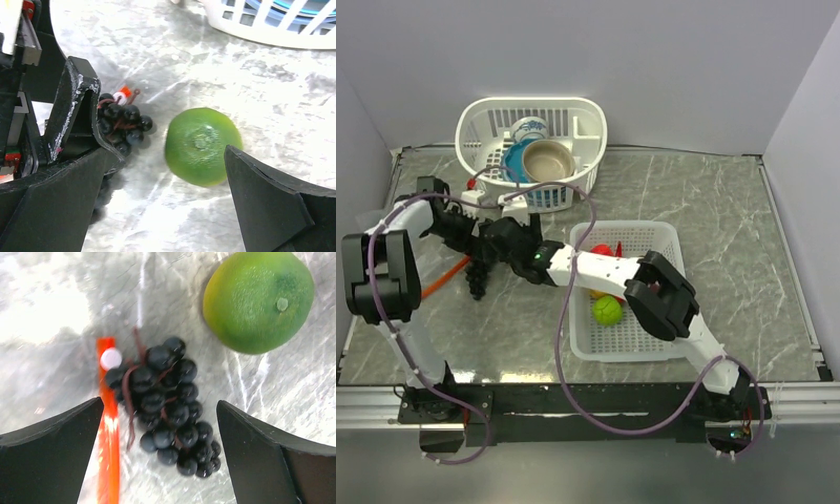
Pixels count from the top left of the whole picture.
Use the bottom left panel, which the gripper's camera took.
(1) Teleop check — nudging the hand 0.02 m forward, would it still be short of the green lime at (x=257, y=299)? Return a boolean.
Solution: True
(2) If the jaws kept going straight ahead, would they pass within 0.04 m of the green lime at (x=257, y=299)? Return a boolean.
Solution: False
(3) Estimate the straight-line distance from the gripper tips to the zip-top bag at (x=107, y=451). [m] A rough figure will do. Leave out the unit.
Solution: 0.08
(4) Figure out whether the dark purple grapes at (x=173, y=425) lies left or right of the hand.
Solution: right
